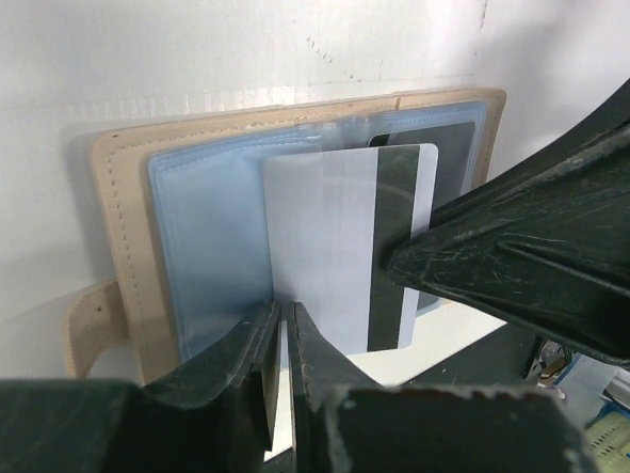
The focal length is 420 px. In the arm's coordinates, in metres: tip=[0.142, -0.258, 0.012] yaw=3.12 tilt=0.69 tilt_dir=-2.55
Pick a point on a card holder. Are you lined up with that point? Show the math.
Card holder: pixel (204, 246)
Going straight down, the gripper lands at: (271, 297)
Offset right in the picture ≈ -0.025 m
Offset up in the picture ≈ 0.030 m
Picture right, in the arm's axes = (cos(yaw), sin(yaw)) = (cos(3.12), sin(3.12)) = (-1.000, 0.022)
Picture up, in the arm's axes = (-sin(yaw), cos(yaw)) = (-0.022, -1.000)
Move = offset right · picture right + offset up · picture up = -0.025 · (-1.000, 0.022) + 0.030 · (-0.022, -1.000) = (0.024, -0.031) m
Goal = tip + move = (0.142, -0.258) + (0.024, -0.031) = (0.166, -0.289) m
Distance to move = √(0.024² + (-0.031)²) = 0.039 m
Lined up (within 0.02 m)? 0.039 ≥ 0.02, so no
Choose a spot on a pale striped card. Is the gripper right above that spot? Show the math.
Pale striped card: pixel (321, 246)
Going straight down, the gripper lands at: (271, 297)
Offset right in the picture ≈ 0.014 m
Offset up in the picture ≈ 0.022 m
Picture right, in the arm's axes = (cos(yaw), sin(yaw)) = (cos(3.12), sin(3.12)) = (-1.000, 0.022)
Picture up, in the arm's axes = (-sin(yaw), cos(yaw)) = (-0.022, -1.000)
Move = offset right · picture right + offset up · picture up = 0.014 · (-1.000, 0.022) + 0.022 · (-0.022, -1.000) = (-0.014, -0.022) m
Goal = tip + move = (0.142, -0.258) + (-0.014, -0.022) = (0.128, -0.280) m
Distance to move = √((-0.014)² + (-0.022)²) = 0.026 m
Lined up (within 0.02 m)? 0.026 ≥ 0.02, so no
